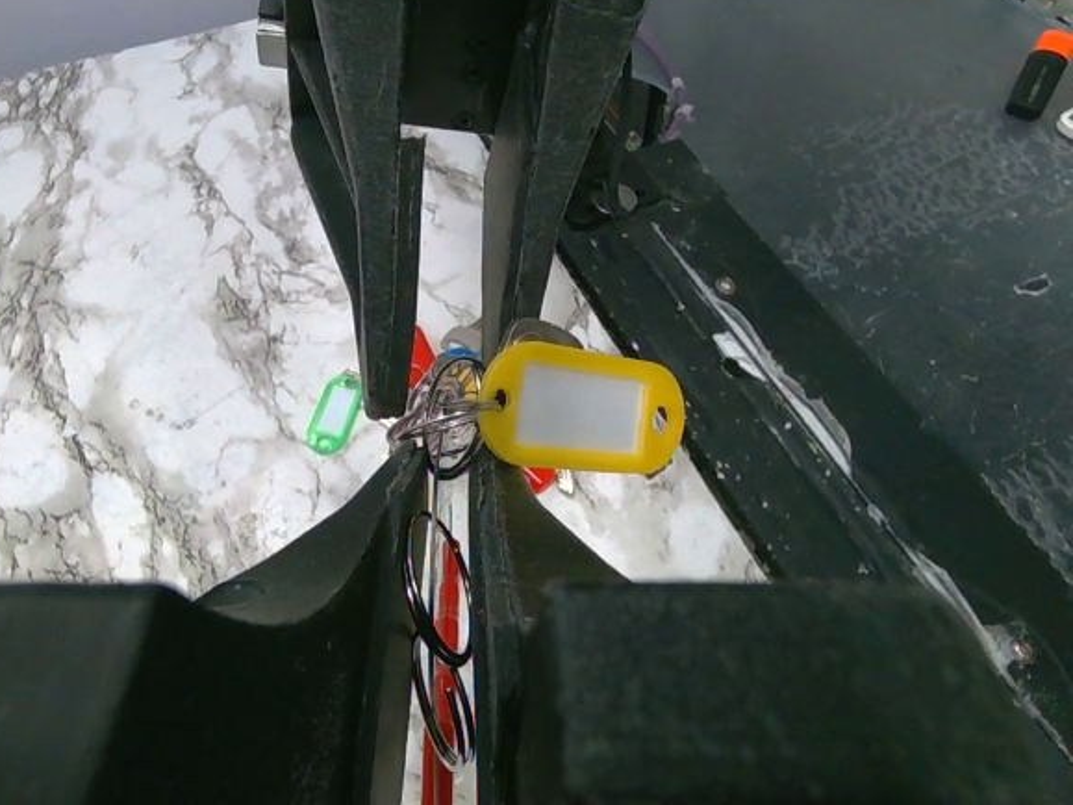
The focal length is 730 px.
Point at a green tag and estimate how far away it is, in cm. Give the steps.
Pixel: (338, 410)
Edge pixels: (320, 453), (352, 374)
Apparent size = sqrt((352 - 320)**2 + (453 - 374)**2) = 85 px
Real size ~ 5.0 cm
Distance from the camera = focal length * real size / apparent size = 730 * 5.0 / 85 = 42.9 cm
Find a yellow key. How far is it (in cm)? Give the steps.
Pixel: (580, 410)
Edge pixels: (576, 470), (588, 350)
Apparent size = sqrt((588 - 576)**2 + (470 - 350)**2) = 121 px
Real size ~ 2.2 cm
Distance from the camera = focal length * real size / apparent size = 730 * 2.2 / 121 = 13.3 cm
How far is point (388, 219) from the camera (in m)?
0.121
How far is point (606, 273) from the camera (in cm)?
46.8
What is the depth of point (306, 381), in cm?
42.1
